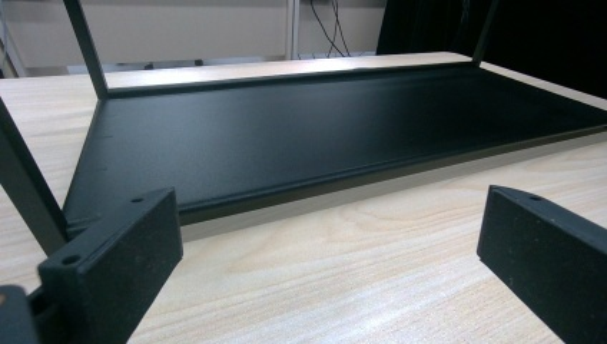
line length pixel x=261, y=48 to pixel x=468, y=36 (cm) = 92
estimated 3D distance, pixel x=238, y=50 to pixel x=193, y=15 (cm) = 24
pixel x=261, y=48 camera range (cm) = 153
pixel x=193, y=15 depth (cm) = 135
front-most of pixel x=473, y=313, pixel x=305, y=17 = pixel x=473, y=313
